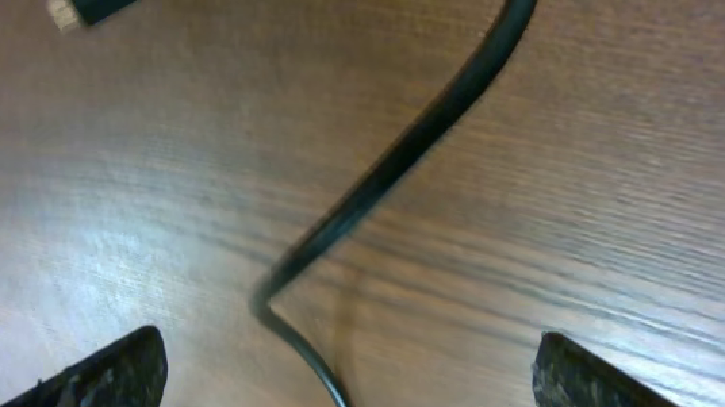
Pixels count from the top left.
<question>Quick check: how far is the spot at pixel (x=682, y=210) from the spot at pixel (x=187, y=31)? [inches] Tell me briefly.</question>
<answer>roughly 7.1 inches</answer>
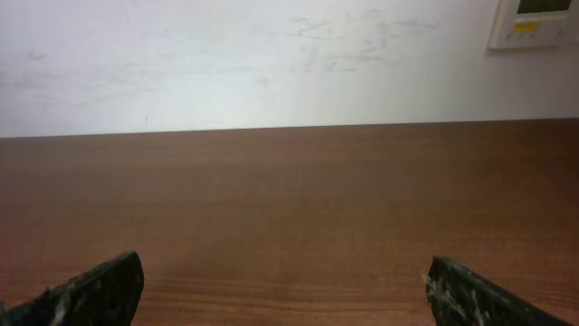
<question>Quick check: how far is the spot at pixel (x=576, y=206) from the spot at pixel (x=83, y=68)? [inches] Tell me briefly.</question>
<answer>roughly 33.2 inches</answer>
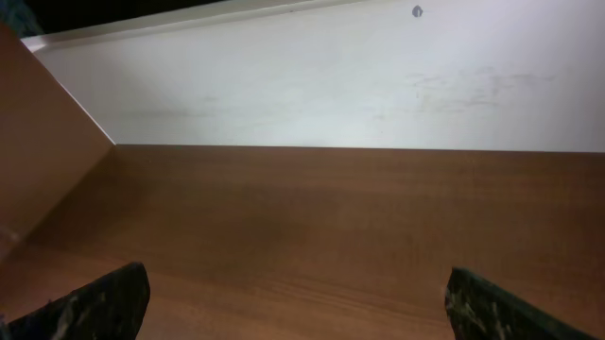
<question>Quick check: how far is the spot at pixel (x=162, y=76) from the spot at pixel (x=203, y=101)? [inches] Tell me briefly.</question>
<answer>roughly 5.0 inches</answer>
